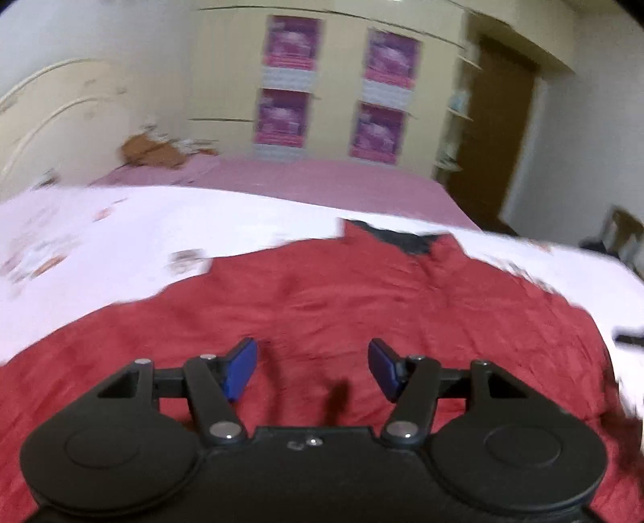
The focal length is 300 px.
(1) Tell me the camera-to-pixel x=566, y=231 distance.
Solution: 185.7 cm
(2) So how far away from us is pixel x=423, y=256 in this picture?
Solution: 35.7 cm
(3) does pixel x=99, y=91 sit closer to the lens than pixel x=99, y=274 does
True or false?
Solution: false
